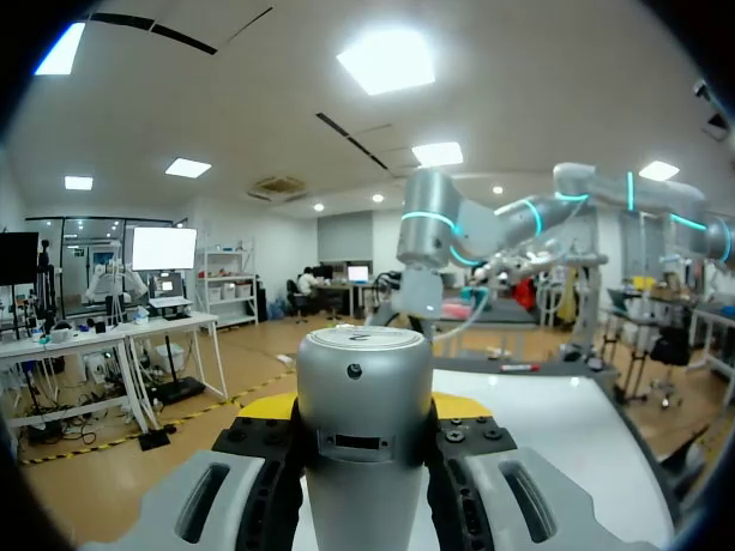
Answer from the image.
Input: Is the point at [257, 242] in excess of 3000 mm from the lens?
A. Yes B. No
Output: A
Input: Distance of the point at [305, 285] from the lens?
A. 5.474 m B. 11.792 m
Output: A
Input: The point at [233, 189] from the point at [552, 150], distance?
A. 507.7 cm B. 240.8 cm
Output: A
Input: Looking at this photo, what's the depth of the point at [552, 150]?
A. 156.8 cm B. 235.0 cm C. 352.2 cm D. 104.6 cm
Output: B
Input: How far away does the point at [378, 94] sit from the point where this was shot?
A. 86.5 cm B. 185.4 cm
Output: B
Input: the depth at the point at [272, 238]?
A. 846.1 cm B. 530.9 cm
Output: B
